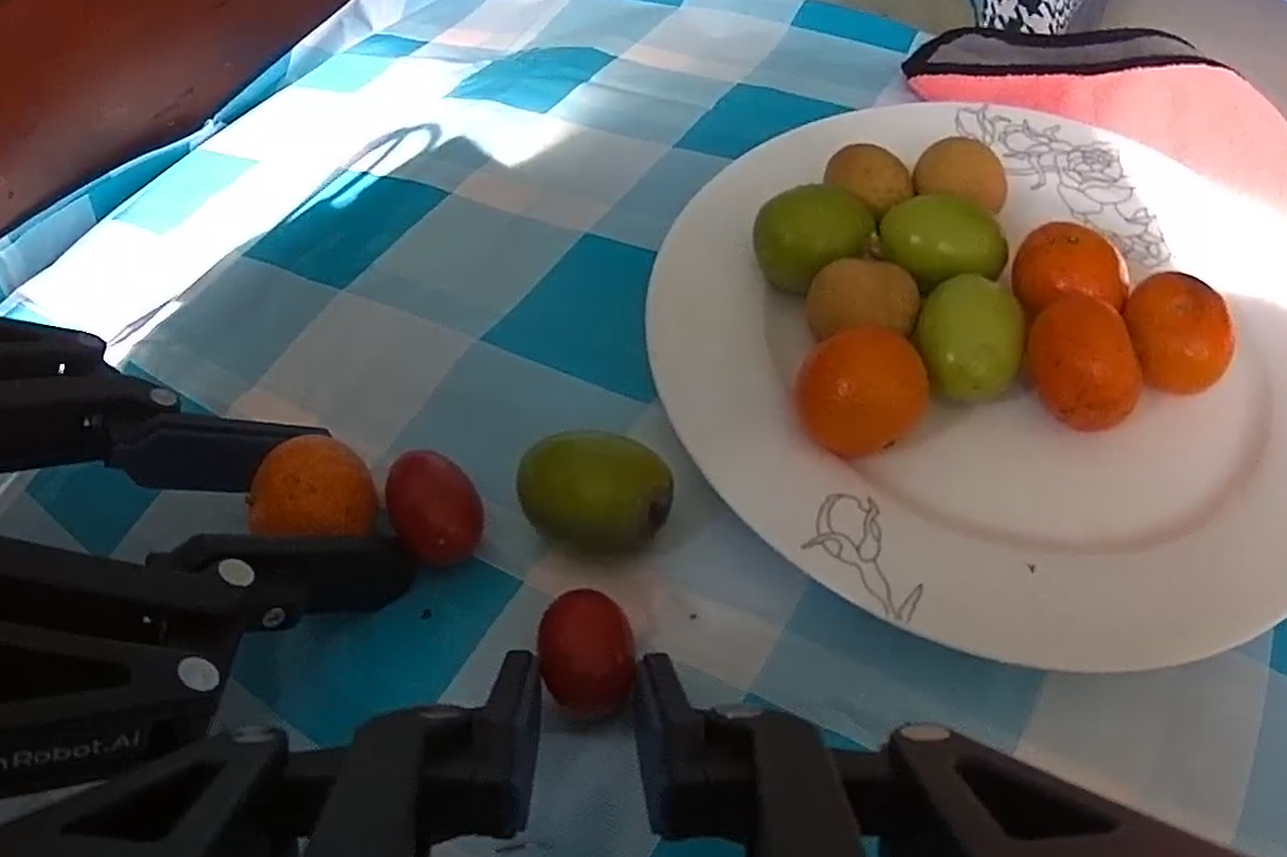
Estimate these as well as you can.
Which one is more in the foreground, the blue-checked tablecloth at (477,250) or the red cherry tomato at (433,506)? red cherry tomato
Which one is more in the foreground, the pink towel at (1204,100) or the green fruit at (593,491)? green fruit
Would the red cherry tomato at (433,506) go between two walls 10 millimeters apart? No
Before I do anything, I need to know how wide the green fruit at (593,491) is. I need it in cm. 3.5
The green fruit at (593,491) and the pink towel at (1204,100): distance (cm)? 26.7
